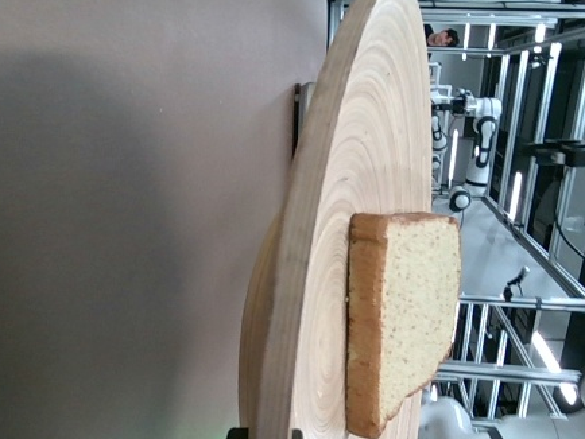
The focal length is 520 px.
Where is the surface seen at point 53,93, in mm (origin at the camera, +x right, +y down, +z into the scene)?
(-112, -59, 251)

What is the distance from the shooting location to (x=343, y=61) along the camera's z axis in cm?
13.9

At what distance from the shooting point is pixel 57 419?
0.261 meters

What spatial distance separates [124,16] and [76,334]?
18.7 centimetres

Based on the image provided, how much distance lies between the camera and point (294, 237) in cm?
11.3

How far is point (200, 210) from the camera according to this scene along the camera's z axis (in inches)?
18.77

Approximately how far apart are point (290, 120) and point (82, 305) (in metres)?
0.745

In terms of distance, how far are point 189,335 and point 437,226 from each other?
28.3 centimetres

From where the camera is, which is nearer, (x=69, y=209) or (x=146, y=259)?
(x=69, y=209)

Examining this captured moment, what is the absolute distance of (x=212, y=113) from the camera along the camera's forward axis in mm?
503

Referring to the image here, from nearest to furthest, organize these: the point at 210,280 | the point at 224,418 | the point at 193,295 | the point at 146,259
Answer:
the point at 146,259, the point at 193,295, the point at 210,280, the point at 224,418

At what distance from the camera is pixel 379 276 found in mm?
205

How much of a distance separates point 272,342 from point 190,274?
0.359m

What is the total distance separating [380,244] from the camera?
0.203 metres

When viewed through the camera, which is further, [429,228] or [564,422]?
[564,422]

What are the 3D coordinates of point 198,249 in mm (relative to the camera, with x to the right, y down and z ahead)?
(-85, 28, 477)

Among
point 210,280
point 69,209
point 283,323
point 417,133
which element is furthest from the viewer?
point 210,280

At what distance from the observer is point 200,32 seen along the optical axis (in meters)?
0.457

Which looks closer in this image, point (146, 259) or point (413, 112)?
point (413, 112)

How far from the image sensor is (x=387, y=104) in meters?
0.246

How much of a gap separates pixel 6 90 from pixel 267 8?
56.4 cm

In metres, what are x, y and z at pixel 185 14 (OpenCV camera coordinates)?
(-0.083, -0.159, 0.418)

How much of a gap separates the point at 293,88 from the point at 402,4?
775 millimetres
